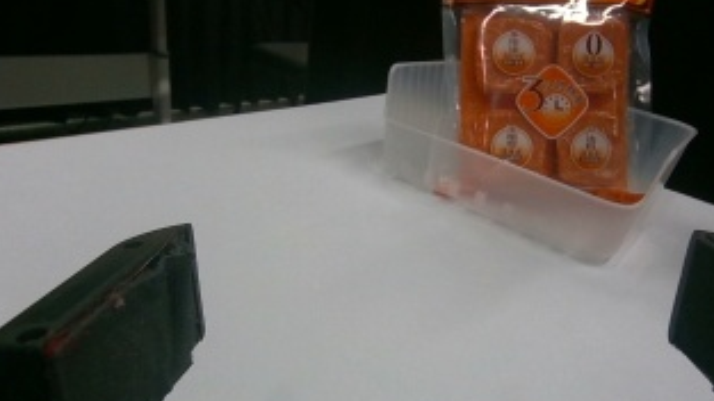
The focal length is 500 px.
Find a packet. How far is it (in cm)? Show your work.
Location: (546, 23)
Opposite edges: (457, 79), (648, 79)
Apparent span = 648 − 457 = 191 px
Real span ≈ 15.3 cm
Distance from the camera = focal length × real span ÷ apparent span = 500 × 15.3 ÷ 191 = 40.1 cm
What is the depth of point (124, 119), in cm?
210.3
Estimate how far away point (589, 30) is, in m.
0.377
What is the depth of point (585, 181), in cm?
39.7
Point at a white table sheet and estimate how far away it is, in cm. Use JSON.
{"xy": [434, 365], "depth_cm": 24.5}
